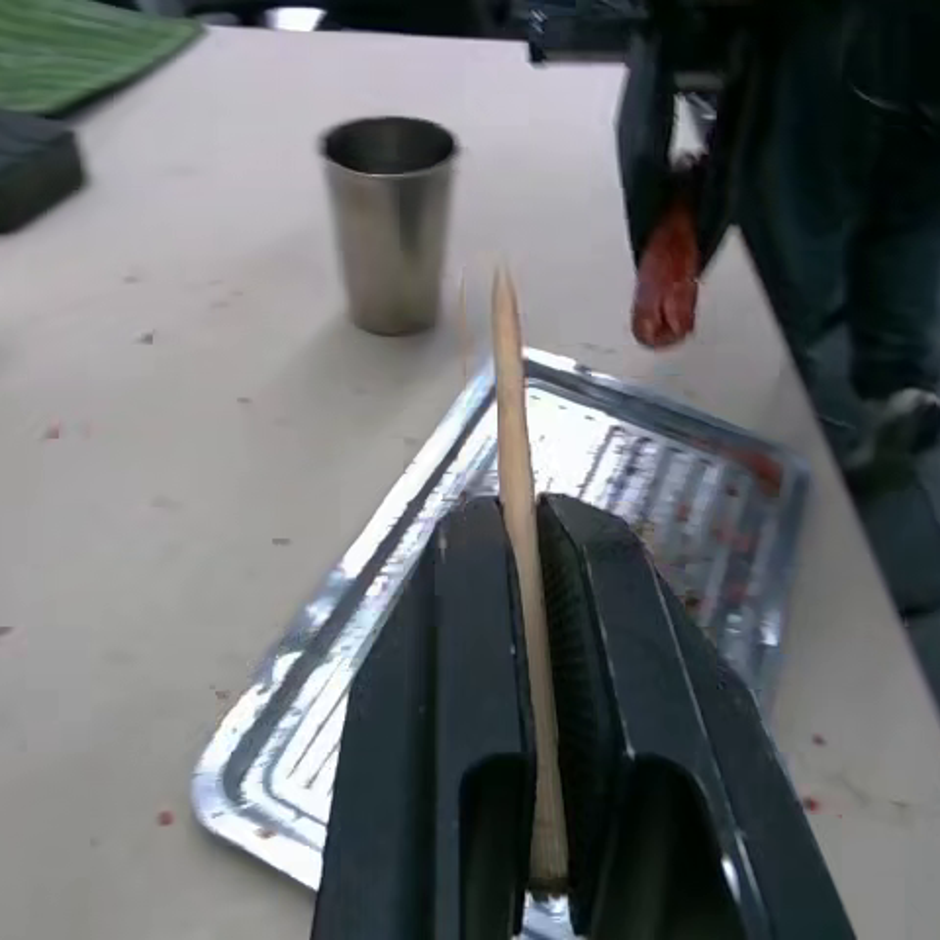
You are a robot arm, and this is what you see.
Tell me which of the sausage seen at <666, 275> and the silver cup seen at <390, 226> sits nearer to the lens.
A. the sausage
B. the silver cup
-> A
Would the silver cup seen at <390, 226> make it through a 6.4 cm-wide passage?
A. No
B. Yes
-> B
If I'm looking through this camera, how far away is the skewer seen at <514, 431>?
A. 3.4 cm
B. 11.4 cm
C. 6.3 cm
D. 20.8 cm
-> B
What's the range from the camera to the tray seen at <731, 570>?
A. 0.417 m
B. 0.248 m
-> B
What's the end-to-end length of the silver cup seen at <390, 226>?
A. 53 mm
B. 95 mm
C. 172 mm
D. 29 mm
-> B
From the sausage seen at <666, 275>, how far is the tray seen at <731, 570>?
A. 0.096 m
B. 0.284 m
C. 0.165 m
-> A
